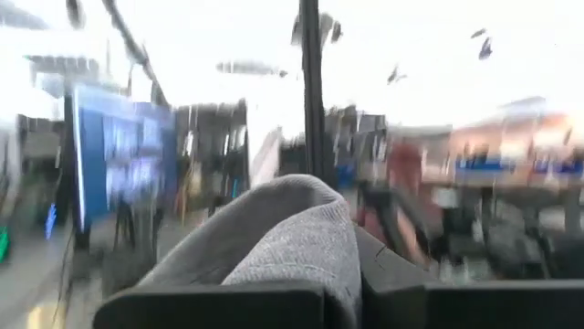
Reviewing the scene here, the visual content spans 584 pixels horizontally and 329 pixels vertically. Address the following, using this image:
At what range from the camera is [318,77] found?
2.134 ft

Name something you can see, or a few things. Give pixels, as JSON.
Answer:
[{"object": "hat", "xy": [283, 238]}]

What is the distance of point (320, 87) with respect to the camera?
2.133ft

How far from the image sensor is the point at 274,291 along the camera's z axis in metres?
0.035

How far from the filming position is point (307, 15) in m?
0.657

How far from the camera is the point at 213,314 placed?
1.41 inches

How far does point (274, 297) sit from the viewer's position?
3.5 cm

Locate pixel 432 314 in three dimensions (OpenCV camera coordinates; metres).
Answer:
(0.018, 0.019, 0.037)

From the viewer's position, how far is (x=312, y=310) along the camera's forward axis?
3.6 cm

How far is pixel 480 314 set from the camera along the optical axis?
0.035 m

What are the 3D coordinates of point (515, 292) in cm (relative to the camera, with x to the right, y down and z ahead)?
(2.6, 1.5, 3.5)
